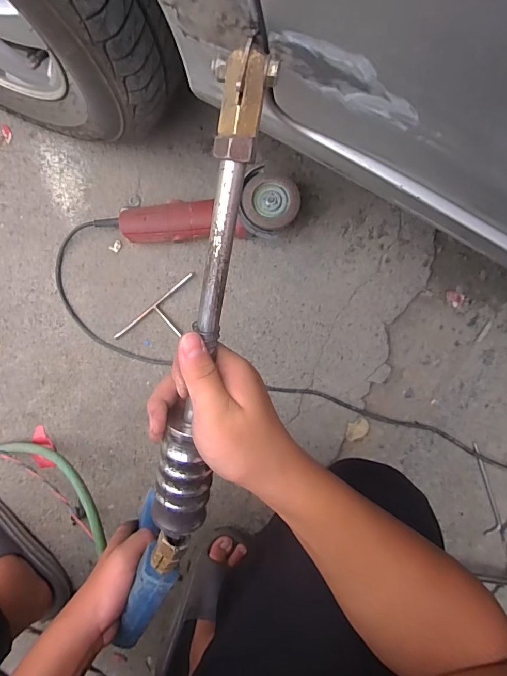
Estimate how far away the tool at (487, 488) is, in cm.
75.3
